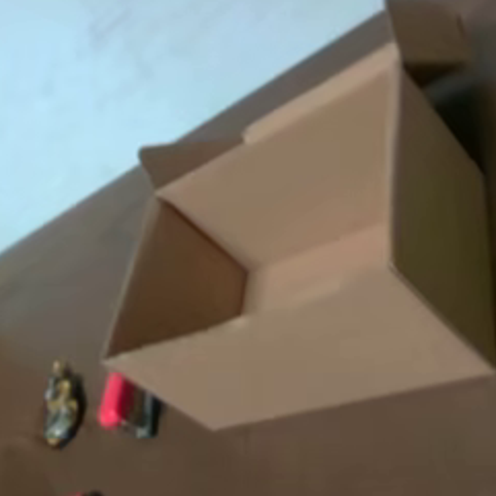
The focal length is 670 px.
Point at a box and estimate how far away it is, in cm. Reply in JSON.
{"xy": [305, 303], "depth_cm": 29.0}
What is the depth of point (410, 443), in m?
0.332
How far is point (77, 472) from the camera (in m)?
0.527
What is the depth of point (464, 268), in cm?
32.1
